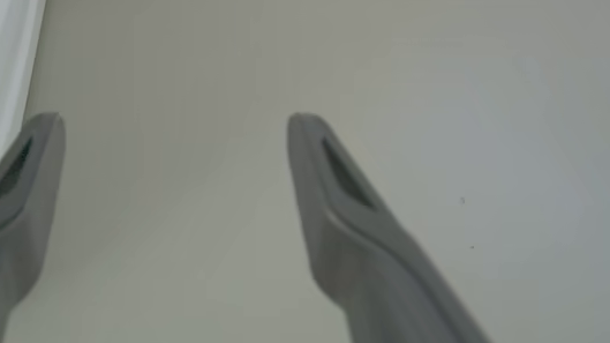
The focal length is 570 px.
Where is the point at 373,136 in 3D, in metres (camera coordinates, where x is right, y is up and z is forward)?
(0.069, 0.038, 0.634)

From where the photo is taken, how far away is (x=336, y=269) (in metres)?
0.09

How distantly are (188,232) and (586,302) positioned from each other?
0.35 meters

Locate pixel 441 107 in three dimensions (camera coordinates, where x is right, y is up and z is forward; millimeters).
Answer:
(148, 73, 683)

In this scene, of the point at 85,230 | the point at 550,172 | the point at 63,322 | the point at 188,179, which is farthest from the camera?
the point at 550,172

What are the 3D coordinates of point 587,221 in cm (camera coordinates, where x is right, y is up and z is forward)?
(26.4, -4.4, 62.6)

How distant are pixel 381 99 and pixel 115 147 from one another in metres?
0.30

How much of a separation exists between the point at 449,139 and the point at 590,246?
0.16m

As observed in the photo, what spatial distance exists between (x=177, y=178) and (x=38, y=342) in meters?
0.19

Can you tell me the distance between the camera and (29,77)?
558mm

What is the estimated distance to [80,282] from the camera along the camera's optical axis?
1.517 ft

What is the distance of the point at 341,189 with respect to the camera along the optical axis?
9.7 cm

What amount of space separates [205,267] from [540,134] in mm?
406

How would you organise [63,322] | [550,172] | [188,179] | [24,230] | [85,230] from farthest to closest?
[550,172] → [188,179] → [85,230] → [63,322] → [24,230]

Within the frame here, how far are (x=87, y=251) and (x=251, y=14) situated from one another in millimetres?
383

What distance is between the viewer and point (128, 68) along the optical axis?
24.42 inches

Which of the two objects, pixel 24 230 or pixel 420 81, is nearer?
pixel 24 230

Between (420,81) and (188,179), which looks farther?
(420,81)

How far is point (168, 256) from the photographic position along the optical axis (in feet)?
1.63

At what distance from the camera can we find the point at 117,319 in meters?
0.45

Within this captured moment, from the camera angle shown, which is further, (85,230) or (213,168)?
(213,168)

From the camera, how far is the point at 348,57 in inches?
27.75

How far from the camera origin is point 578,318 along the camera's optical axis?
0.56 m
